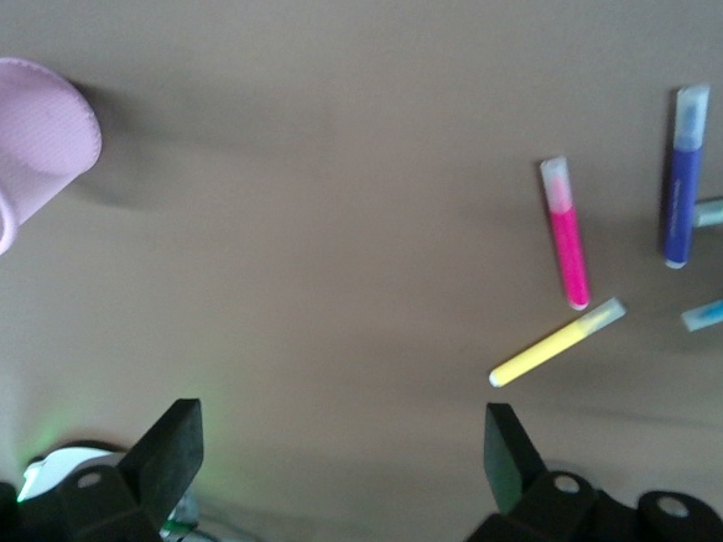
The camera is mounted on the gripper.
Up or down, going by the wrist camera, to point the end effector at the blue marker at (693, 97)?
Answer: up
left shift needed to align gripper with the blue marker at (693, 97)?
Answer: no
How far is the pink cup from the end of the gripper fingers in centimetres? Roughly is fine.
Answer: 25 centimeters
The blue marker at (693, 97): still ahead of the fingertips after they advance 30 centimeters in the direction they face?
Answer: no
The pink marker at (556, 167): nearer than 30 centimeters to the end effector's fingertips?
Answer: yes
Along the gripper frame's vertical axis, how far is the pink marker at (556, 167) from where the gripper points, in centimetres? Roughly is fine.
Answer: up: 10 centimeters
